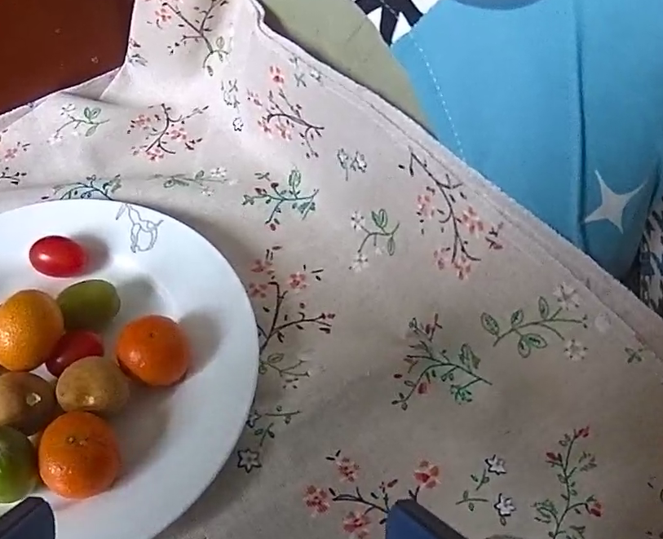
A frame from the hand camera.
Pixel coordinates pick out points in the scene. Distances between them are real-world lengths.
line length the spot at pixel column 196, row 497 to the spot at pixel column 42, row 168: 24.3 cm
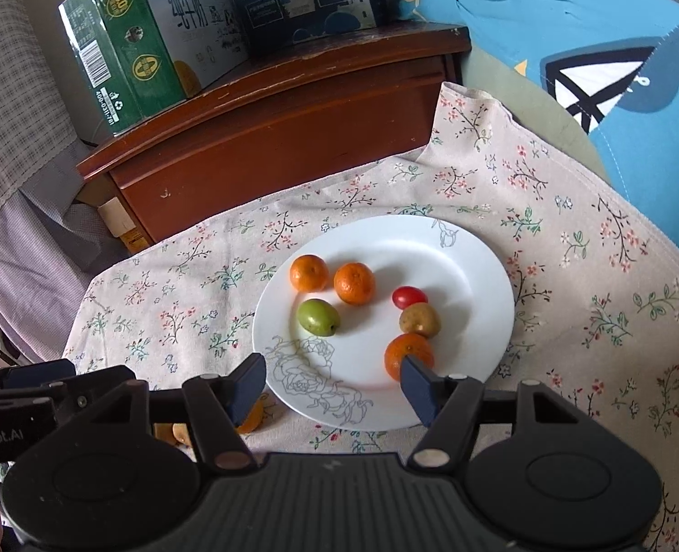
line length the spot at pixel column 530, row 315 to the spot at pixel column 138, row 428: 25.0 cm
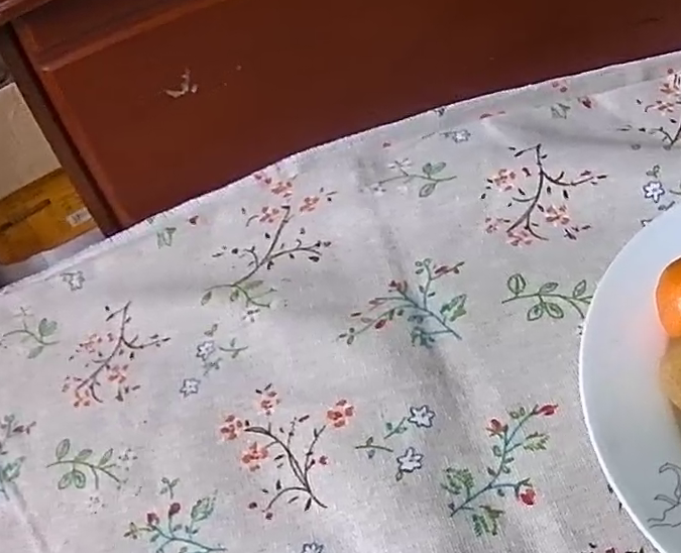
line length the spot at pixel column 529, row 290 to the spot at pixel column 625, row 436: 8.4 cm
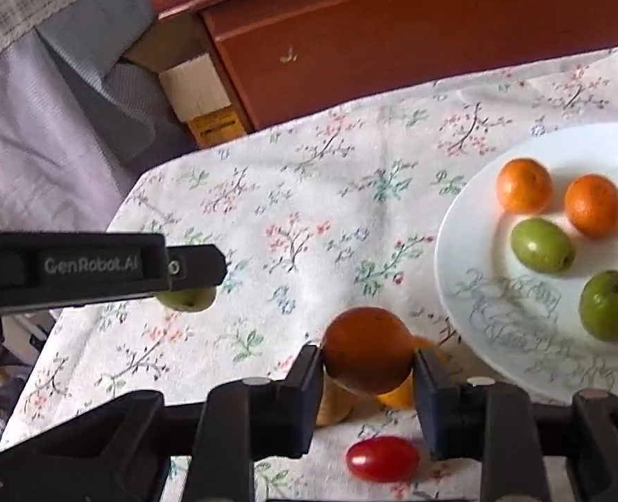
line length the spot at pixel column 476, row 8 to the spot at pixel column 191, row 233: 28.8 cm
